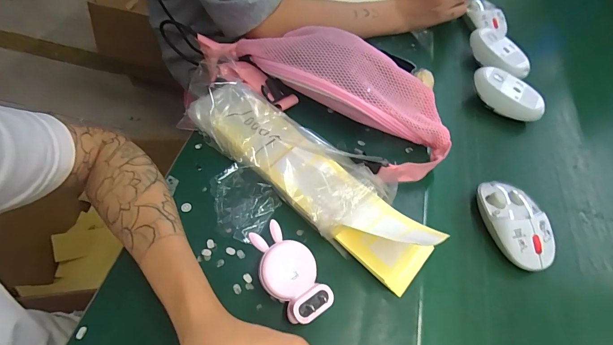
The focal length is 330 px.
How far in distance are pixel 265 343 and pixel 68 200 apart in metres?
0.903

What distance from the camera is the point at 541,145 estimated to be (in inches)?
17.89

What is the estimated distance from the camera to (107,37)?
3.958ft

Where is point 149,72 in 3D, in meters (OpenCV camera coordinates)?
(-0.624, -0.398, 1.311)

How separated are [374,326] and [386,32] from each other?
46.3 cm

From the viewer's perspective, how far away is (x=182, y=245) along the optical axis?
0.916 ft

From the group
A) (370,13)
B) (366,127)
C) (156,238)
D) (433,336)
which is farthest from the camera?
(370,13)

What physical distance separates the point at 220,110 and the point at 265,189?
0.109m

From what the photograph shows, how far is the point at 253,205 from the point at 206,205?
5.7cm

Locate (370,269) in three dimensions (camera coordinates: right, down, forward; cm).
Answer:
(6.3, 9.5, 32.4)

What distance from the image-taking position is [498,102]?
0.471 meters

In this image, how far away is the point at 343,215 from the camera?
1.046 feet

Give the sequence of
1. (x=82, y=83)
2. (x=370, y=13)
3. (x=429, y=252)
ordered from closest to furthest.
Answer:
1. (x=429, y=252)
2. (x=370, y=13)
3. (x=82, y=83)

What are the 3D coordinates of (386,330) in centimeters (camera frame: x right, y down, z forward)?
(7.4, 14.6, 30.5)

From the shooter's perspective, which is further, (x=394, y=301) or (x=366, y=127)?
(x=366, y=127)

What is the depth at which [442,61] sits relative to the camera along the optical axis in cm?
56.2

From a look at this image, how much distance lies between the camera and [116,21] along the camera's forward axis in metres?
1.121

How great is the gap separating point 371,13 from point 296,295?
457 mm

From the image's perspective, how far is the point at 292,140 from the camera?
15.06 inches

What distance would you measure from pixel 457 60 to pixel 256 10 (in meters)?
0.354

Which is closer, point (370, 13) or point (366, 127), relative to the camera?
point (366, 127)

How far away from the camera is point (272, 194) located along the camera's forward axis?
0.361m

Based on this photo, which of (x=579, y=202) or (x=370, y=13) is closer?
(x=579, y=202)
